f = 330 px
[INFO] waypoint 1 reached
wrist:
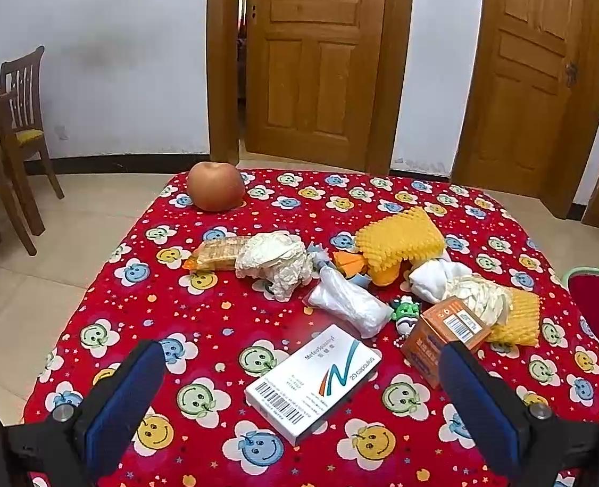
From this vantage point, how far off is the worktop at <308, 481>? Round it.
16 centimetres

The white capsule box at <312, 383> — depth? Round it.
20 centimetres

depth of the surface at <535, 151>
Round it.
168 centimetres

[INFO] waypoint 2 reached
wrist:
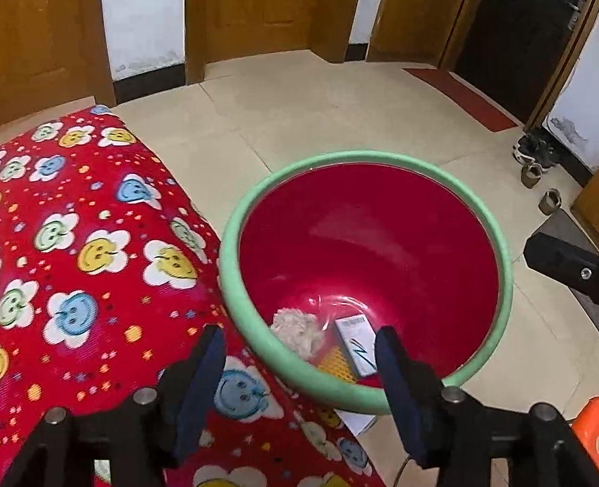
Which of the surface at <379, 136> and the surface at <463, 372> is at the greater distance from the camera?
the surface at <379, 136>

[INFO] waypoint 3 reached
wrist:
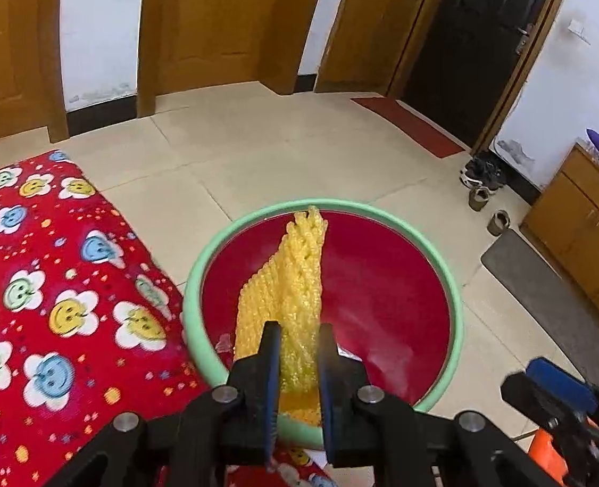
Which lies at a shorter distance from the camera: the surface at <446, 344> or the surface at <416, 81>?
the surface at <446, 344>

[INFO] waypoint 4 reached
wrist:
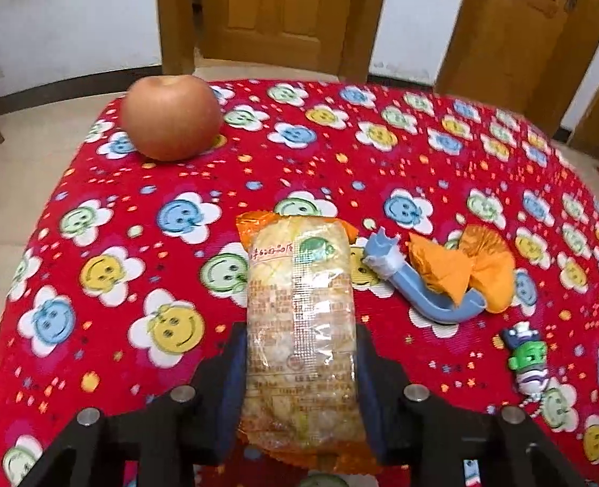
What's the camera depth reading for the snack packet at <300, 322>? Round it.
11 centimetres

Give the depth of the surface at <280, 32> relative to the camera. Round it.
143 centimetres

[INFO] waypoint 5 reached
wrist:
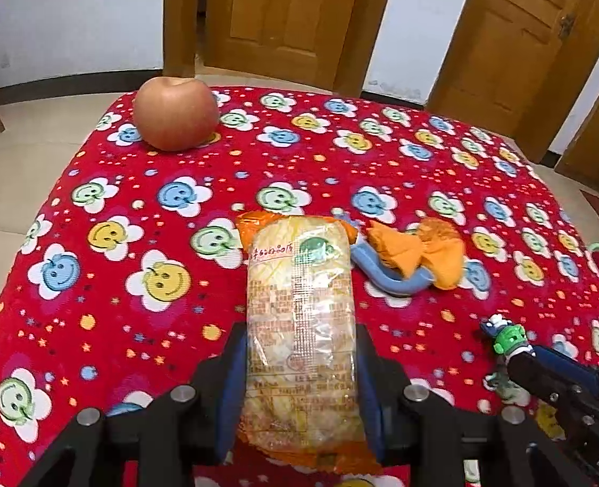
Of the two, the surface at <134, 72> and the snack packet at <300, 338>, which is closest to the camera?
the snack packet at <300, 338>

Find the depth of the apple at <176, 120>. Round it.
24 centimetres

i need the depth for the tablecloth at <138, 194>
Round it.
22 centimetres

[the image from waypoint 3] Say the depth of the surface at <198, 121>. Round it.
143 centimetres

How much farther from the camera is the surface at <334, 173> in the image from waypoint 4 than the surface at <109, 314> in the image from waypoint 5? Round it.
7 centimetres

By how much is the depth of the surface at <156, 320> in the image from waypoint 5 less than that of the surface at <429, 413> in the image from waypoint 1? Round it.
4 centimetres

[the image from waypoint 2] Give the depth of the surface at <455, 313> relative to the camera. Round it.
31 centimetres

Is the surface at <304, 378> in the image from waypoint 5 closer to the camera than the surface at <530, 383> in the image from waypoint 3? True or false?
true

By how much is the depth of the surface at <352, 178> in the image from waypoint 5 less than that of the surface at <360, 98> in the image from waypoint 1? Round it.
139 centimetres

